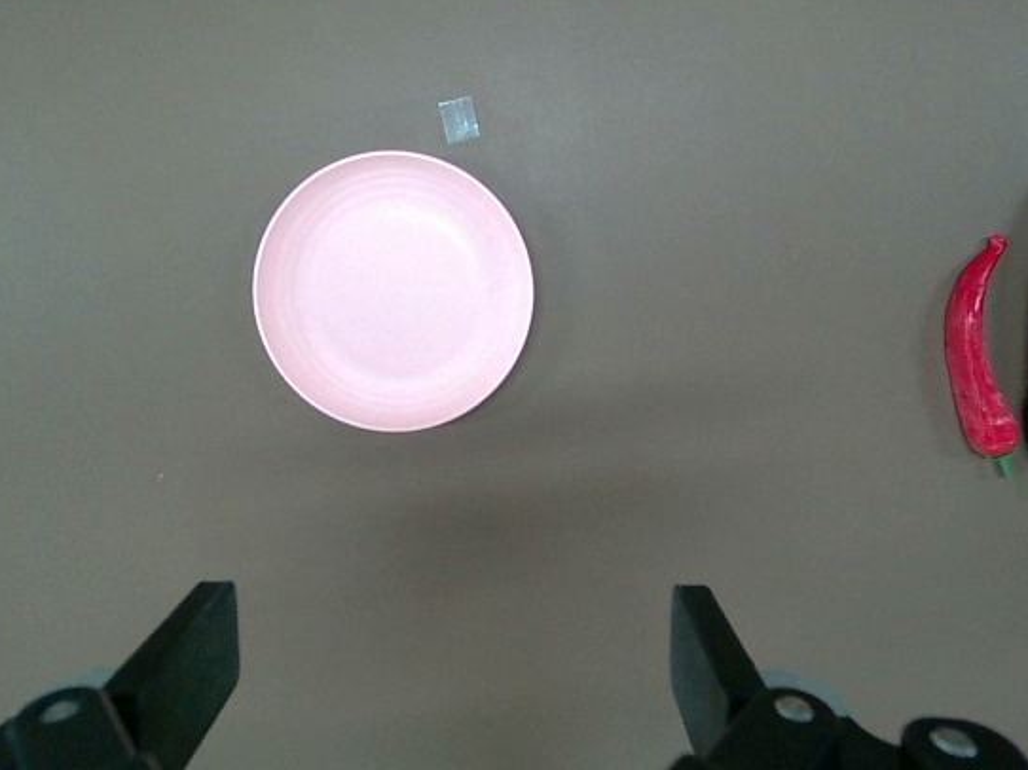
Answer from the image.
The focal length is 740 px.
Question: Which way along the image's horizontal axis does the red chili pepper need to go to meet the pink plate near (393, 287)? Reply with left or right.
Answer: left

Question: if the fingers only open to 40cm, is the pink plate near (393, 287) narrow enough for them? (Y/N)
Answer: Y

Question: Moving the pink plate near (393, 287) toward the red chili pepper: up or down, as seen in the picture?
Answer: down

